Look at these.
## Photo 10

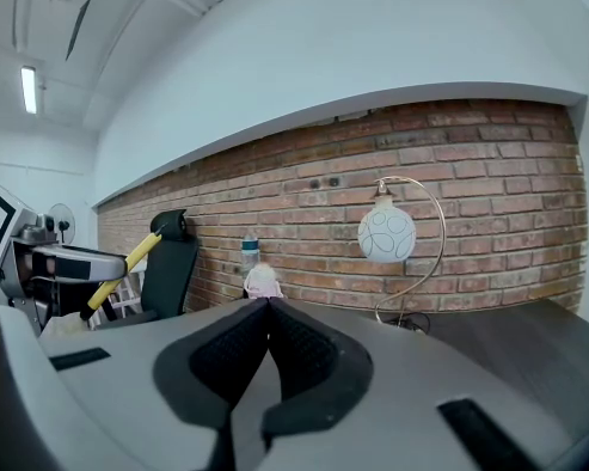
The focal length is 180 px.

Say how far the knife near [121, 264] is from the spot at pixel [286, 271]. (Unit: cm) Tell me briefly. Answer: approx 59.1 centimetres
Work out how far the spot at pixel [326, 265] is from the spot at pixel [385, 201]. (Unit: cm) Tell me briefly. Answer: 32.6 centimetres
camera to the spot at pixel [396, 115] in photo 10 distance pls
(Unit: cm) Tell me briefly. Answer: Roughly 49.2 centimetres.
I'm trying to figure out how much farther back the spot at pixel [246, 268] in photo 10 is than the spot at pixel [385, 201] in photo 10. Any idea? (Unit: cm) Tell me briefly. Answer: Looks like 29.9 centimetres.
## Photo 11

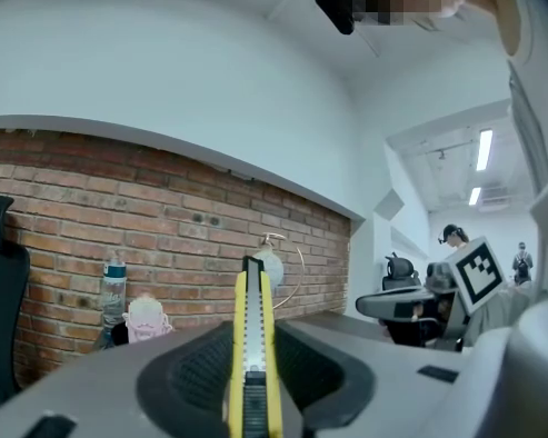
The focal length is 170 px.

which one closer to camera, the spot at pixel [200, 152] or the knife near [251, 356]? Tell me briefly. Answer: Should be the knife near [251, 356].
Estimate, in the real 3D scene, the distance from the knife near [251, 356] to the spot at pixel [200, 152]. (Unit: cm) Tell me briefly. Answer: Straight line: 63.3 centimetres.
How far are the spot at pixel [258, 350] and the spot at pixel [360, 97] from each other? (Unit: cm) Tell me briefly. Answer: Just about 214.2 centimetres.
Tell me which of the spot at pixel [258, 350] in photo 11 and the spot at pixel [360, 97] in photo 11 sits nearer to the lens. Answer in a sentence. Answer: The spot at pixel [258, 350] in photo 11 is the nearer one.
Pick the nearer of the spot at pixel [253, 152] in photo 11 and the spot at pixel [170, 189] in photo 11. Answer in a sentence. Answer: The spot at pixel [170, 189] in photo 11 is closer.
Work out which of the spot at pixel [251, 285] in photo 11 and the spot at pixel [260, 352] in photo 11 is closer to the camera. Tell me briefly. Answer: Should be the spot at pixel [260, 352] in photo 11.
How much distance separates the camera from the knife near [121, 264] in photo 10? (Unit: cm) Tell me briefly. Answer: Close to 14.5 centimetres.
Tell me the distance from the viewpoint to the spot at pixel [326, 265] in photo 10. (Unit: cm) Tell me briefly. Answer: About 64.0 centimetres from the camera.
